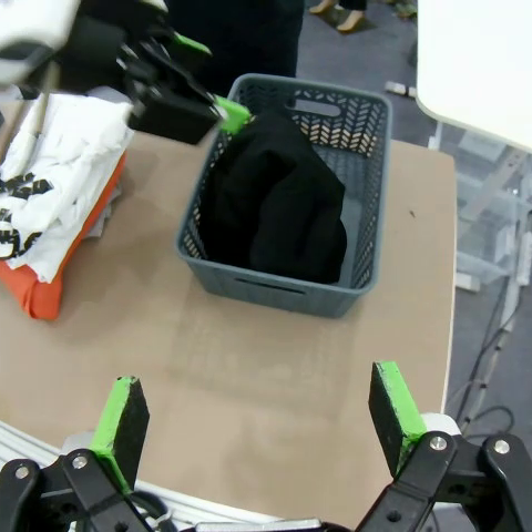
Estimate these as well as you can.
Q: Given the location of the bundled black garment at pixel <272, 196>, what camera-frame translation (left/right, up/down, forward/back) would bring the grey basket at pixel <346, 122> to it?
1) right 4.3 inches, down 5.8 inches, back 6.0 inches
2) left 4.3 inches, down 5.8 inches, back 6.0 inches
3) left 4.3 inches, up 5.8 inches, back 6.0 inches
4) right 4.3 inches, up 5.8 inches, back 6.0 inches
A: 2) left 4.3 inches, down 5.8 inches, back 6.0 inches
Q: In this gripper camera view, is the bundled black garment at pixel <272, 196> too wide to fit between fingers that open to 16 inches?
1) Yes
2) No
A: 2) No
